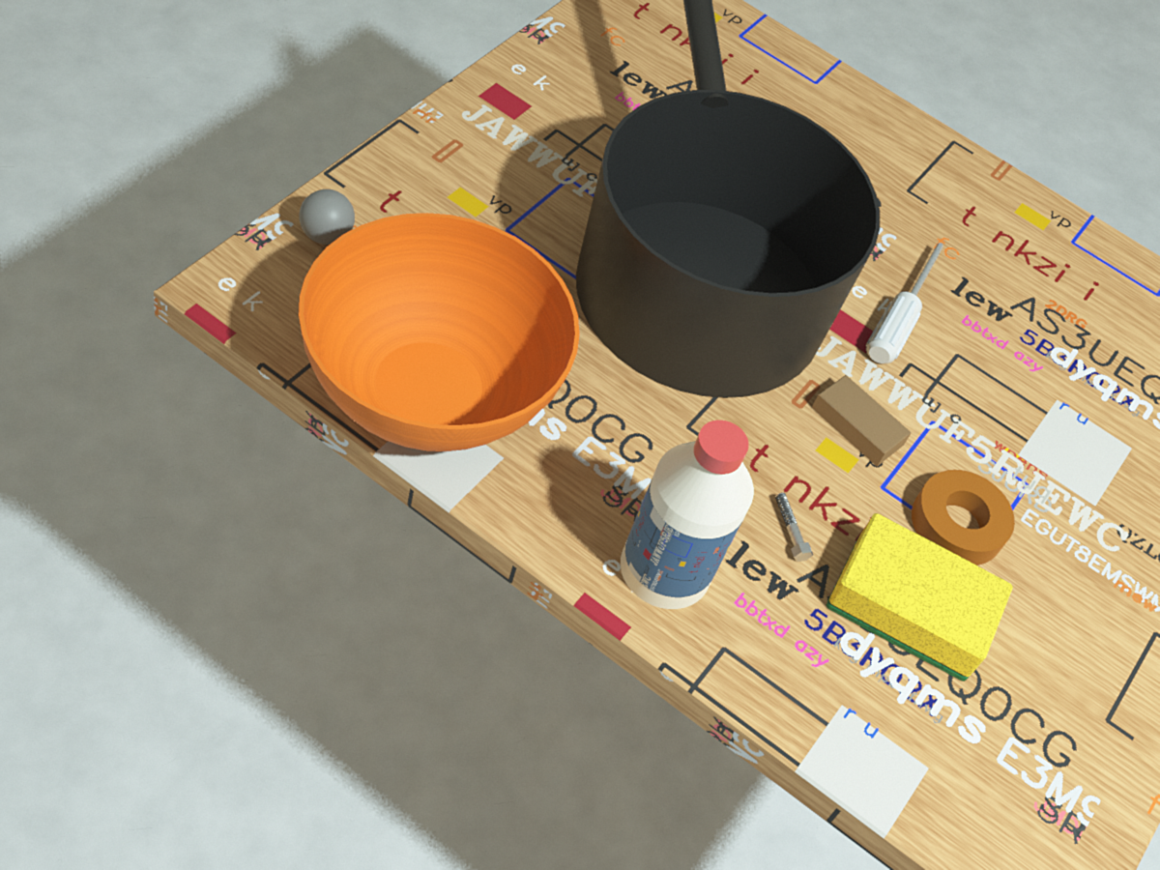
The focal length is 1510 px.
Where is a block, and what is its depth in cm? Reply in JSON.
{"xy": [861, 420], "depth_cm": 108.0}
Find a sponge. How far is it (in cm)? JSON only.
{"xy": [920, 597], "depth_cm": 97.7}
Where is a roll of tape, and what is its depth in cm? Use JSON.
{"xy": [971, 499], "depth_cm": 106.2}
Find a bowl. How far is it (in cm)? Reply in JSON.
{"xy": [437, 330], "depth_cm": 106.7}
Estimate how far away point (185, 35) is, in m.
2.084
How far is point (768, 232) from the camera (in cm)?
119.4
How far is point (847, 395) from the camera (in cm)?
109.0
